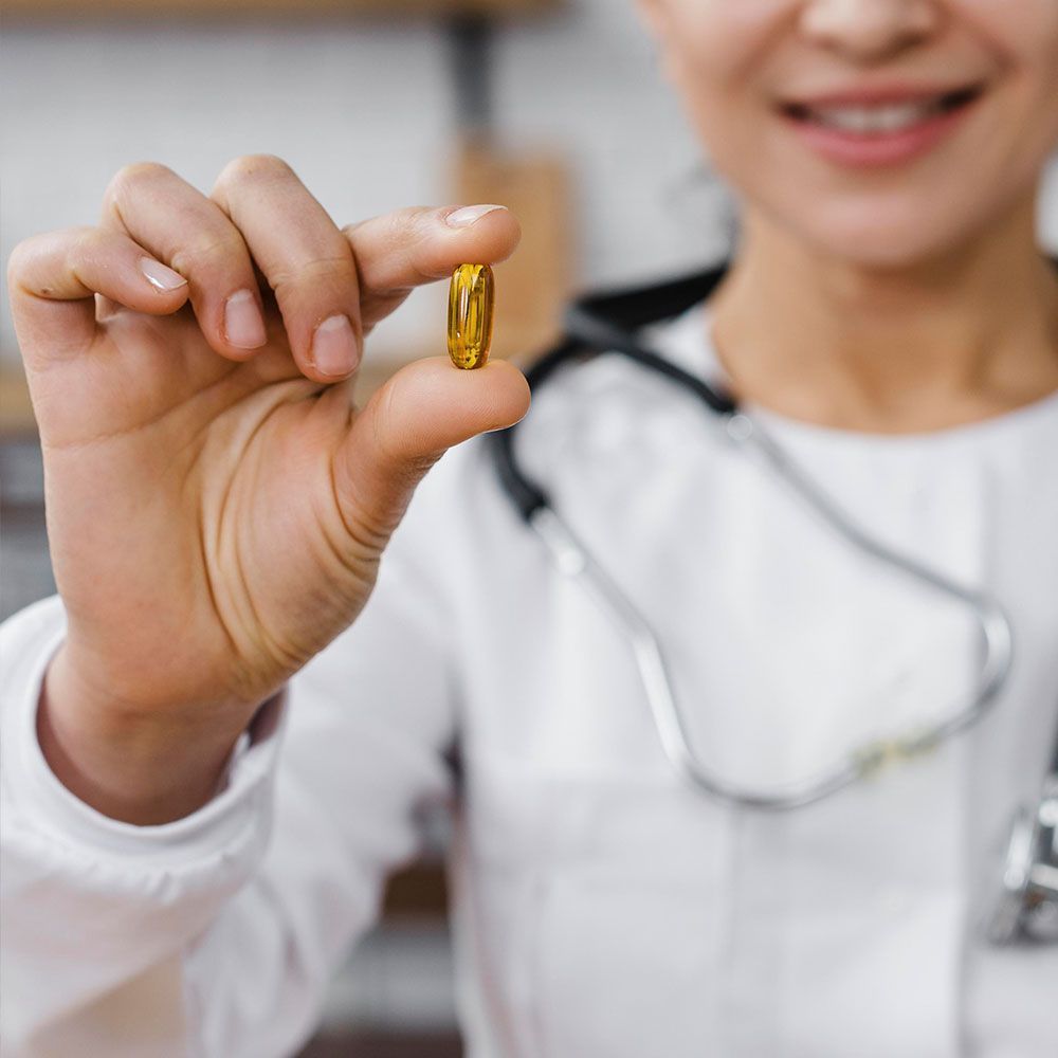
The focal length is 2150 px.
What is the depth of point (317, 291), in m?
0.465
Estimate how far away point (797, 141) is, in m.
0.658
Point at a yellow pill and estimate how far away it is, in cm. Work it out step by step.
Position in the image: (471, 315)
Endpoints: (468, 369), (473, 265)
Size in pixels = sqrt((473 - 468)^2 + (369 - 265)^2) = 104 px
Real size ≈ 2.2 cm
Depth = focal length * real size / size in pixels = 2150 * 2.2 / 104 = 45.5 cm
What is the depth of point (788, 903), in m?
0.643
